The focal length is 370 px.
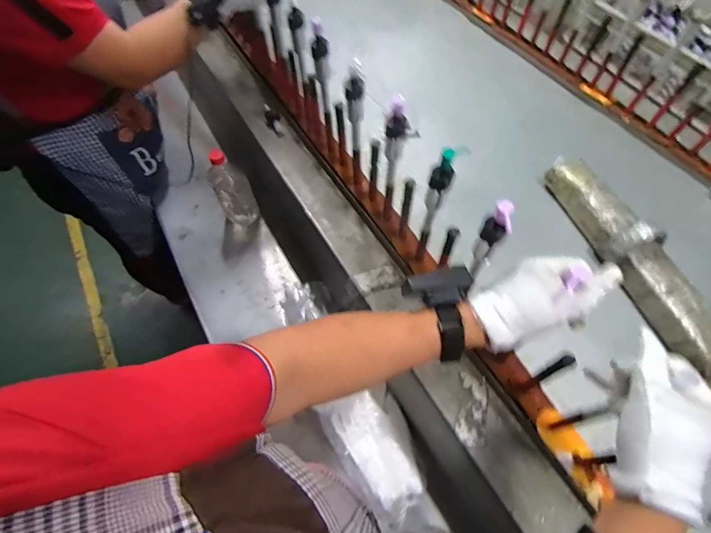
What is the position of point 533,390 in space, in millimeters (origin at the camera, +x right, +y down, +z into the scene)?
(248, 173, 516)

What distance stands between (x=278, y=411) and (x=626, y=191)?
0.93 metres

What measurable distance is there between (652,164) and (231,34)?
1.06 metres

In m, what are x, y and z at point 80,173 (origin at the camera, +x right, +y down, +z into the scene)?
(-0.578, -0.197, 0.790)

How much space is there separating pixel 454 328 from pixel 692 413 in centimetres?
19.4

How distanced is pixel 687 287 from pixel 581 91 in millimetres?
564

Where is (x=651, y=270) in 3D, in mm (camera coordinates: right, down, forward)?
(480, 6, 594)

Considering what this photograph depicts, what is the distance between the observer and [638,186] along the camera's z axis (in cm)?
84.6

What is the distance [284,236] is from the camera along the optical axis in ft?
3.05

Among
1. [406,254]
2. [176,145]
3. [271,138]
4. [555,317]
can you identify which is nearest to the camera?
[555,317]

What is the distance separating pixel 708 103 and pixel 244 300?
1.02 m

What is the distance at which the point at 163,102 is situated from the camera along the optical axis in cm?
114.6

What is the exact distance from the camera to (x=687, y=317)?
0.56 metres

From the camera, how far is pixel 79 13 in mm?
543

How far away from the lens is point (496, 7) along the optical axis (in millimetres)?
994

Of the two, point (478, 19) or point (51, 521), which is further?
point (478, 19)

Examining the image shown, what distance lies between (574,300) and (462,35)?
0.94 meters

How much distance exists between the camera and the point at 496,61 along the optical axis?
986mm

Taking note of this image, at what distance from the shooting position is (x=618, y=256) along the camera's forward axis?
0.61 meters

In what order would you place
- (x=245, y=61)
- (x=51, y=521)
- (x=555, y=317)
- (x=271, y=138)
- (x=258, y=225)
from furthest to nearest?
(x=245, y=61)
(x=258, y=225)
(x=271, y=138)
(x=555, y=317)
(x=51, y=521)

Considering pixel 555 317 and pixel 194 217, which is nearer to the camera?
pixel 555 317

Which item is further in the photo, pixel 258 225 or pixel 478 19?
pixel 478 19

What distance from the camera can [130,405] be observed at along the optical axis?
0.21 meters
